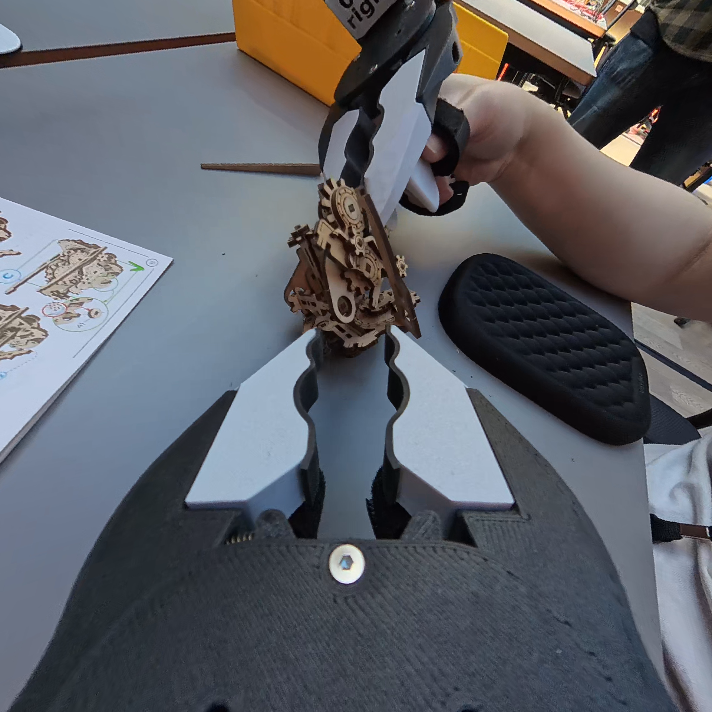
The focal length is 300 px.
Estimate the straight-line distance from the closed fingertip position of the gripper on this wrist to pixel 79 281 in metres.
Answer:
0.157

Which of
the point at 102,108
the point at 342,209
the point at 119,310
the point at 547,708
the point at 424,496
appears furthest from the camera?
the point at 102,108

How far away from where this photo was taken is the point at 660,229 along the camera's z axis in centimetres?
27.5

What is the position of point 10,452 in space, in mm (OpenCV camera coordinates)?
(-143, 40, 123)

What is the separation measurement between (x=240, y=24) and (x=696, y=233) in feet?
1.738

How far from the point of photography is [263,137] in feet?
0.961

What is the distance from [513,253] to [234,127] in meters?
0.308

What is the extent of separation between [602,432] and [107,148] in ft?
1.374

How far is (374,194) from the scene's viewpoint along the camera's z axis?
142 mm

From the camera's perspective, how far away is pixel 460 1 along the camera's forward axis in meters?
1.102

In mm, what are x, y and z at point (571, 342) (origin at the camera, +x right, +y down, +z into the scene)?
(174, -11, 241)

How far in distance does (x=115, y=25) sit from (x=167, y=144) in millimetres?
215

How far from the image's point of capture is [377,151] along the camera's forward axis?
0.145m

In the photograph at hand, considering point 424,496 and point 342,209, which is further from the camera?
point 342,209

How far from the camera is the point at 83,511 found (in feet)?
0.395

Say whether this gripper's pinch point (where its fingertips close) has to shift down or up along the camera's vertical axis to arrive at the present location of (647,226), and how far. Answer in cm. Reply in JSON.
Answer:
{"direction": "up", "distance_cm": 10.4}

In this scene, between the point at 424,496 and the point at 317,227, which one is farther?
the point at 317,227

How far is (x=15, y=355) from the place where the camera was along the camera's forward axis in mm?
139

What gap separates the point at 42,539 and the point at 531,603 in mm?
164

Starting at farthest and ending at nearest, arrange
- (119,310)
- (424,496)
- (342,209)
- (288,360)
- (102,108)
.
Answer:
(102,108) > (119,310) > (342,209) > (288,360) > (424,496)

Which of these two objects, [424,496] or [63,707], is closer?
[63,707]

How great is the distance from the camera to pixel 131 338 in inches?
6.31

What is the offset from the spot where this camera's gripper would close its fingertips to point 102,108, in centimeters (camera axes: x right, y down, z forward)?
(-20.7, -18.9, 9.2)

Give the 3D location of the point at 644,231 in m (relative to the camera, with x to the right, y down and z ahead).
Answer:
(0.266, -0.115, 0.276)

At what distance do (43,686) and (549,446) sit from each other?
0.790 ft

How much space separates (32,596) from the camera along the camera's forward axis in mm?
105

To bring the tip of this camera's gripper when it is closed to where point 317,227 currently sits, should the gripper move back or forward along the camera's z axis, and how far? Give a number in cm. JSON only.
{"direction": "back", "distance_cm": 3.1}
